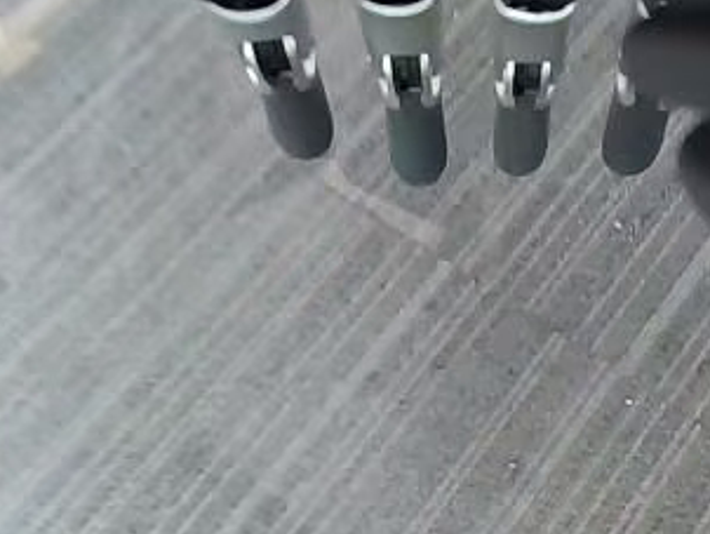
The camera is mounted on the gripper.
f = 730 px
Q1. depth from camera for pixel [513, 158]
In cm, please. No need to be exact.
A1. 19

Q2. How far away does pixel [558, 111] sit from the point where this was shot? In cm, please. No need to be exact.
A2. 60

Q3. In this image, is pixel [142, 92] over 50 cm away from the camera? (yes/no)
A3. yes

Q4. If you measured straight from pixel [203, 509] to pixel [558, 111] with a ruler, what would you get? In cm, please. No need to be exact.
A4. 41

